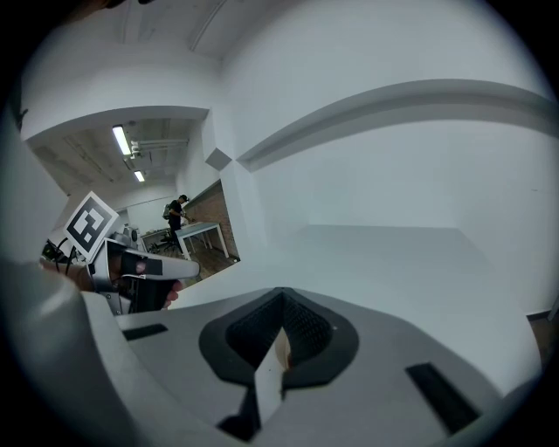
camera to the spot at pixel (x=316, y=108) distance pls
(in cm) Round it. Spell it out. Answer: Fifty-nine centimetres.
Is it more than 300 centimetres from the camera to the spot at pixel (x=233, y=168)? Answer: No.
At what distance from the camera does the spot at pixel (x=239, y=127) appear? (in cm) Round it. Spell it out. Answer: One hundred seven centimetres.
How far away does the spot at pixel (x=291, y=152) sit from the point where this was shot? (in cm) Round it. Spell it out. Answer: Ninety-seven centimetres.
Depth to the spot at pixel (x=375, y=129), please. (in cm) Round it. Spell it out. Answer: Fifty-five centimetres.
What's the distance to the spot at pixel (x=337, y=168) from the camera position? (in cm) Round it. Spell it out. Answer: Seventy-eight centimetres.
